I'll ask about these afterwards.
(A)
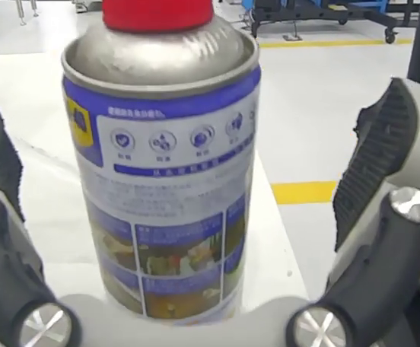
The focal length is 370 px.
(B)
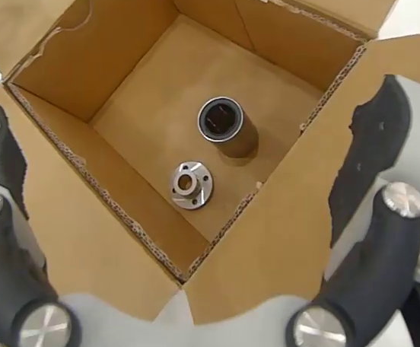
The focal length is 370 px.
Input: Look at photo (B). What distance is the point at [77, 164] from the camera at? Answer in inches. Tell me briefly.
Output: The camera is 13.2 inches from the point at [77, 164].
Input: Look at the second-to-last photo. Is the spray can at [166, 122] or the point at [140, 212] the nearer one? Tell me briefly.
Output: I'd say the spray can at [166, 122].
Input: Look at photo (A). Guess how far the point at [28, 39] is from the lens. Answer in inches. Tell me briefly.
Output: Roughly 99.0 inches.
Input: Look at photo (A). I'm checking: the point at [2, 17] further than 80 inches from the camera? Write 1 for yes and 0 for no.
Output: 1
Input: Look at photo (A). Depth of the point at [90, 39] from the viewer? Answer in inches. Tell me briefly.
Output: About 3.9 inches from the camera.
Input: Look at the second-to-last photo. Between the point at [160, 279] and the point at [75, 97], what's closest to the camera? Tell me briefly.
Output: It's the point at [75, 97].
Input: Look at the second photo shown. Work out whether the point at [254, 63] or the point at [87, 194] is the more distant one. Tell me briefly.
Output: It's the point at [254, 63].
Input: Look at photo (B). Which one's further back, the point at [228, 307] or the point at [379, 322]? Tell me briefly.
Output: Farther: the point at [228, 307]
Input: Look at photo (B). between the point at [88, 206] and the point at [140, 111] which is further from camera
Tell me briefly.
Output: The point at [140, 111] sits farther back.
